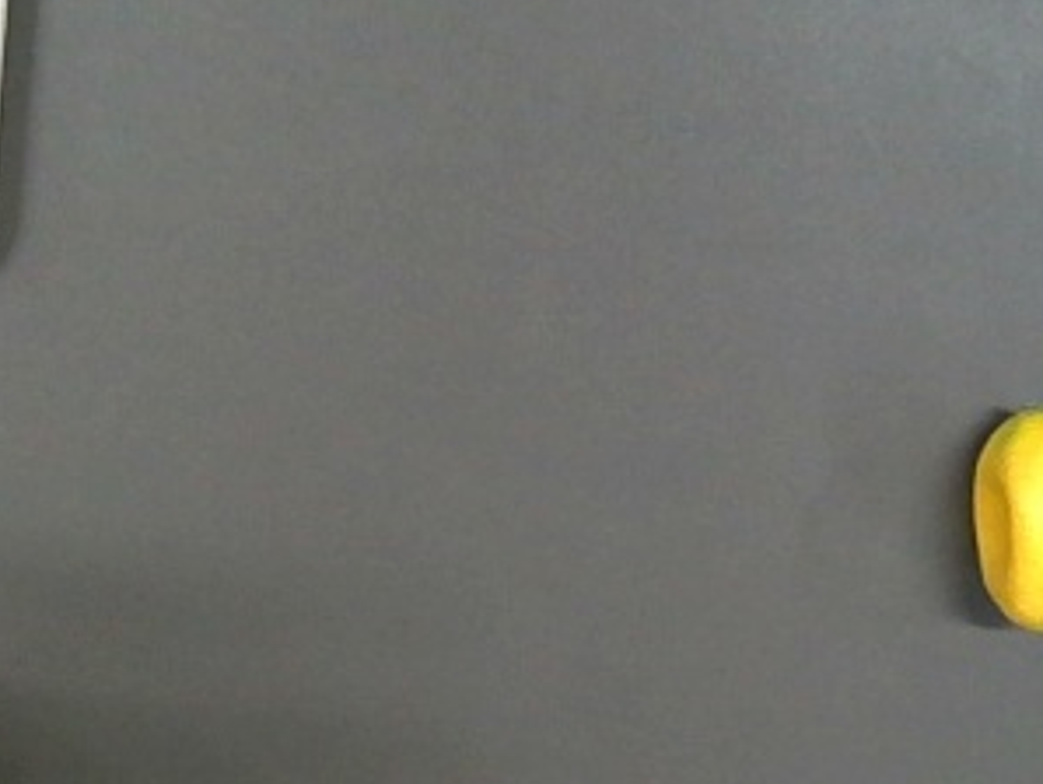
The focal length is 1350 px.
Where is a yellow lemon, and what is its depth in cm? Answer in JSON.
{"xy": [1041, 474], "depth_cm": 49.0}
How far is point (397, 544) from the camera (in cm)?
55.0
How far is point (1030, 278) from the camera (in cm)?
51.7
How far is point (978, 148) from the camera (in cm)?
50.6
